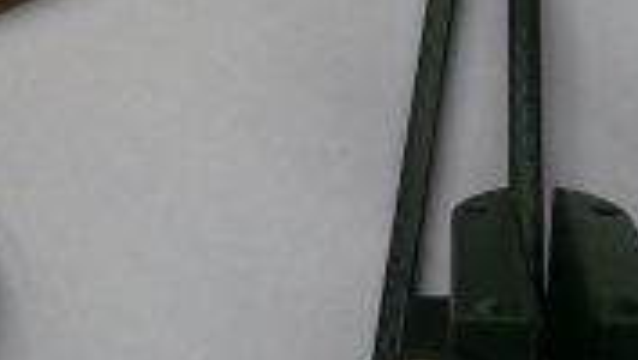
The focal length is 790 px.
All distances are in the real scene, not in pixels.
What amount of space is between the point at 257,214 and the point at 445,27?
0.149 ft

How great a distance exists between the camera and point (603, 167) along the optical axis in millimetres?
120

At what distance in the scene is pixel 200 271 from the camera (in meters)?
0.126

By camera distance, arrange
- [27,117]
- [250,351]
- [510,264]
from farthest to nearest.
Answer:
[27,117]
[250,351]
[510,264]

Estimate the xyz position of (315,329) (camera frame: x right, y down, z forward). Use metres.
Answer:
(0.000, 0.022, 0.119)

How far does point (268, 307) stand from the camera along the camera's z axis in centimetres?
12.2

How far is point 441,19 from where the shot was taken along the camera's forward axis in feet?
0.446

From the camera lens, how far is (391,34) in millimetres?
137

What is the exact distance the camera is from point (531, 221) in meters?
0.107

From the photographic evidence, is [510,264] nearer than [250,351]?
Yes

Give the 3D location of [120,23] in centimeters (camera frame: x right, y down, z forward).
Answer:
(-3.4, -2.8, 14.9)

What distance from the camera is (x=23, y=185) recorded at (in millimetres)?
139

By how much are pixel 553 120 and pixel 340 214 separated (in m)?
0.038

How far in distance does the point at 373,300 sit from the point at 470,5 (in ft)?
0.182

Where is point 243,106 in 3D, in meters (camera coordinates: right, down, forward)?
(-0.012, -0.012, 0.137)

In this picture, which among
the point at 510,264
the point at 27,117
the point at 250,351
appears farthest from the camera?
the point at 27,117

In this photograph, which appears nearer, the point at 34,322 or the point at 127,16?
the point at 34,322

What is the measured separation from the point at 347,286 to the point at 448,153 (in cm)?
2.7

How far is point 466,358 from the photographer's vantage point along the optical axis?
7.3cm

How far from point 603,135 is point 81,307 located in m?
0.087

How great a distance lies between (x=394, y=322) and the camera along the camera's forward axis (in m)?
0.116

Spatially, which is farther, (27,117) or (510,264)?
(27,117)

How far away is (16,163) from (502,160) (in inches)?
3.19
